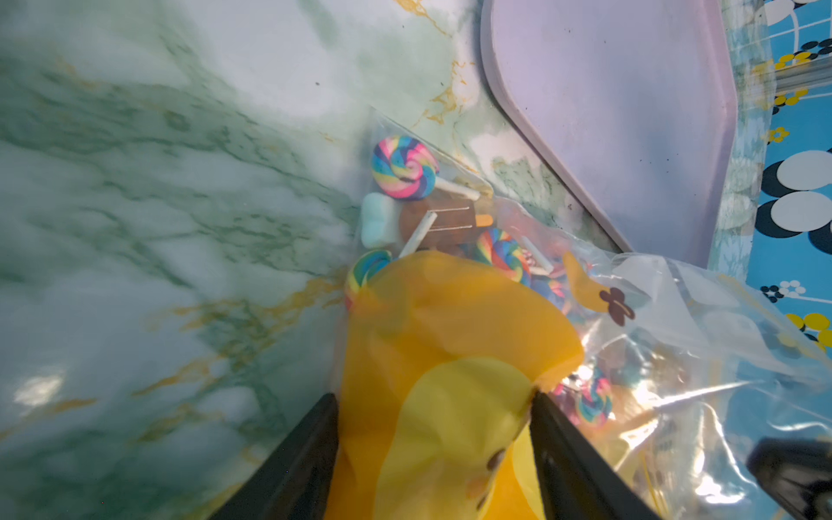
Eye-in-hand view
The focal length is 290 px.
will need to grip the candy at (403, 165), how wide is it
[cm] Roughly is fine.
approximately 3 cm
Say the depth of the candy at (403, 165). [cm] Roughly is fine.
approximately 11 cm
